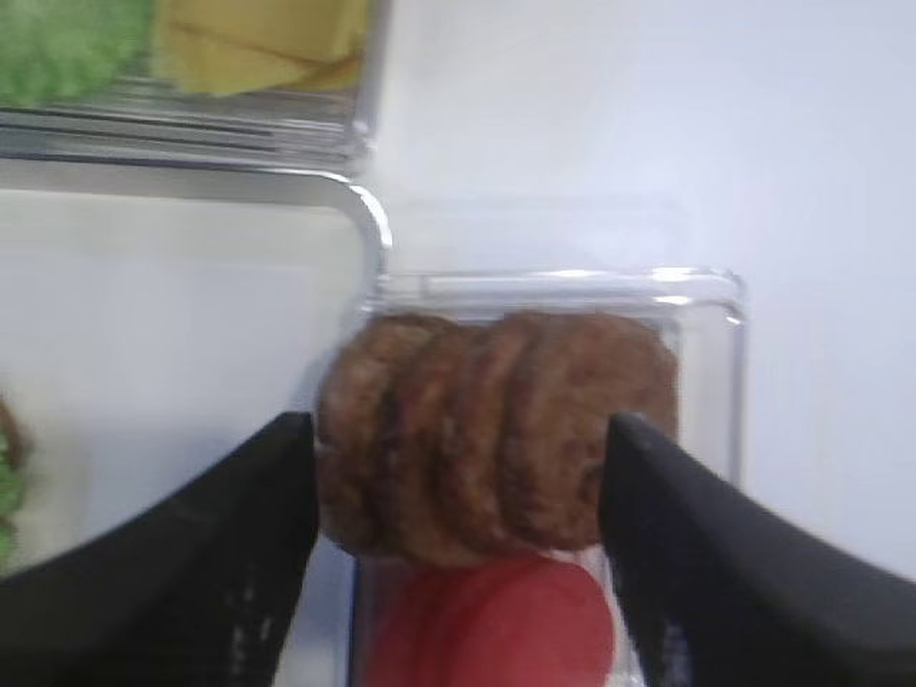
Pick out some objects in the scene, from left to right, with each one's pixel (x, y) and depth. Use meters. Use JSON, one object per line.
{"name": "brown burger patty", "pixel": [9, 428], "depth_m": 0.284}
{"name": "green lettuce", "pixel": [12, 484], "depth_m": 0.271}
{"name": "green lettuce", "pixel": [50, 49], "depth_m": 0.254}
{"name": "clear plastic container", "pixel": [139, 116], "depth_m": 0.257}
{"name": "clear plastic container", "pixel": [155, 319], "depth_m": 0.291}
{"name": "yellow cheese slice", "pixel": [178, 56], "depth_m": 0.257}
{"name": "yellow cheese slice", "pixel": [226, 70], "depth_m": 0.255}
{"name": "yellow cheese slice", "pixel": [342, 75], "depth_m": 0.245}
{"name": "brown burger patty", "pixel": [351, 398], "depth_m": 0.220}
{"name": "red tomato slice", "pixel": [391, 661], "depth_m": 0.240}
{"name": "brown burger patty", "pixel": [418, 405], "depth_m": 0.225}
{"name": "red tomato slice", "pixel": [467, 597], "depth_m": 0.249}
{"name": "brown burger patty", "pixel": [468, 477], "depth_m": 0.226}
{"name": "red tomato slice", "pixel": [553, 626], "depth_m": 0.267}
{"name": "brown burger patty", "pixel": [586, 369], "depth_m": 0.238}

